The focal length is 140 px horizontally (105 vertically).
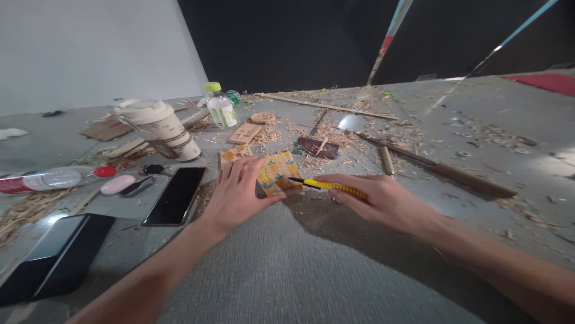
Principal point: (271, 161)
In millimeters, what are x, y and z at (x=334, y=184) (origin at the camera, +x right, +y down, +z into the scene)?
(100, 49, 226)

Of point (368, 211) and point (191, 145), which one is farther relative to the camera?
point (191, 145)

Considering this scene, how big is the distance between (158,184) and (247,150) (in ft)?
0.777

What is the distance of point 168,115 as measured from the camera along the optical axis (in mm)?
270

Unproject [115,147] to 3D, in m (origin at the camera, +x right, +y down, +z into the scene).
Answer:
(-0.496, -0.062, 0.450)

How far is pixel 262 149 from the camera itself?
1.306 ft

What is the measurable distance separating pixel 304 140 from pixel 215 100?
0.948ft

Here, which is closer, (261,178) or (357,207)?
(357,207)

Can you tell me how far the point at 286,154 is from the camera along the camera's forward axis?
29.0 cm

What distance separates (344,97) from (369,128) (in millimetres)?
280

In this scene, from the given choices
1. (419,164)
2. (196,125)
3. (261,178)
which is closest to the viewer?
(261,178)

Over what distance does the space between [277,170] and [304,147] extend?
0.501ft

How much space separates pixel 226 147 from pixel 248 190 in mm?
245

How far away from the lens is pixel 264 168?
279 millimetres

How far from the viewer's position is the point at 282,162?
28.5 cm

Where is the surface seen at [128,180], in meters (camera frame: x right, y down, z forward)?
(-0.335, 0.057, 0.333)

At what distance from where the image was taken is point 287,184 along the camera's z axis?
27.8 centimetres

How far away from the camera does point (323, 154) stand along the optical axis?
362 millimetres

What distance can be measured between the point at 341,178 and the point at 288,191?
0.109m

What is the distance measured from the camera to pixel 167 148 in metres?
0.306

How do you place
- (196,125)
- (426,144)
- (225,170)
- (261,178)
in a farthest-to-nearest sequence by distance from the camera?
1. (196,125)
2. (426,144)
3. (261,178)
4. (225,170)

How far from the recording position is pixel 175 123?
293mm

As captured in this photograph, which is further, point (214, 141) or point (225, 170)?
point (214, 141)
